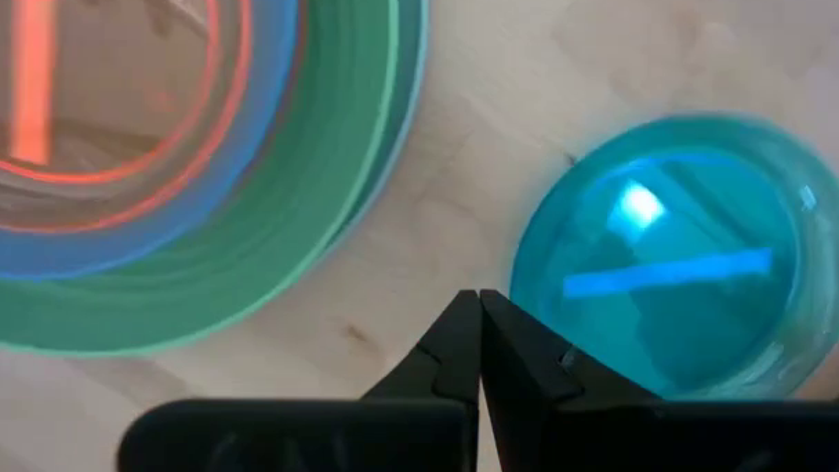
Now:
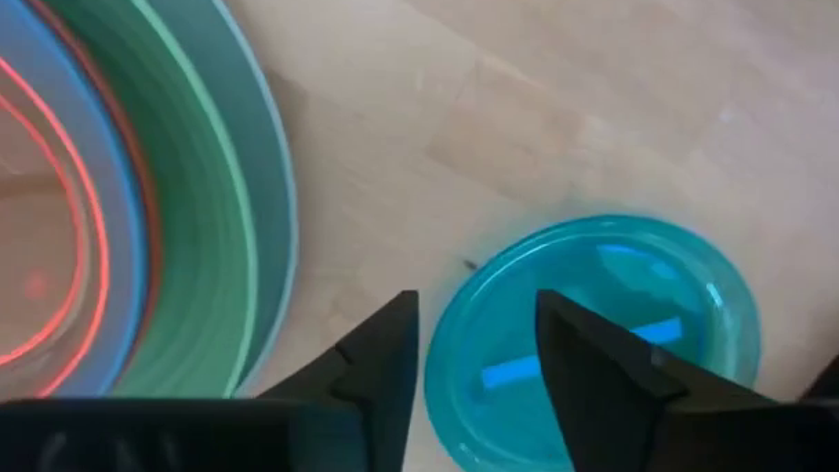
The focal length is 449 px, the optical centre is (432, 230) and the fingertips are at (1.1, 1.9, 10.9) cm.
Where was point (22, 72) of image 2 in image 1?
out of view
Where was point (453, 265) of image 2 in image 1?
[553, 156]
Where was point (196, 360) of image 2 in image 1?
[300, 200]
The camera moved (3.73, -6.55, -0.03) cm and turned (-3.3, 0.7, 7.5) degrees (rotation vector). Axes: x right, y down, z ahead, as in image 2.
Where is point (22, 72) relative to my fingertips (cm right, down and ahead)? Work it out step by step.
In image 1: out of view, so can't triangulate
Depth by eye ~ 13.4 cm
Right of the camera ~ -12.4 cm
Down from the camera ~ -4.8 cm
Offset = (right, down, depth) - fingertips = (-12.4, -4.8, 13.4) - (1.1, 1.9, 10.9) = (-13.5, -6.7, 2.5) cm
Between the fingers? no
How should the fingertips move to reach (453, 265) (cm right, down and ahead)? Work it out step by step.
In image 1: (553, 156)
Lens distortion: small
Without the rotation = (553, 156) rotated by (3.3, -0.7, -7.5) degrees = (536, 114)
Shift in y = 114 - 265 = -151 px
Pixels from centre = 114 - 230 = -116 px
Depth = (focal length * move down - pixels from centre * move ahead) / shift = (449 * (-6.55) - (-116) * (-0.03)) / (-151) = (-2940.95 - 3.48) / (-151) = -2944.43 / (-151) = 19.5 cm
Right of the camera = (x - centre x) * depth / focal length = (453 - 432) * 19.5 / 449 = 0.9 cm
Down from the camera = (y - centre y) * depth / focal length = (265 - 230) * 19.5 / 449 = 1.5 cm
Offset = (right, down, depth) - fingertips = (0.9, 1.5, 19.5) - (1.1, 1.9, 10.9) = (-0.2, -0.4, 8.6) cm
Between the fingers? no
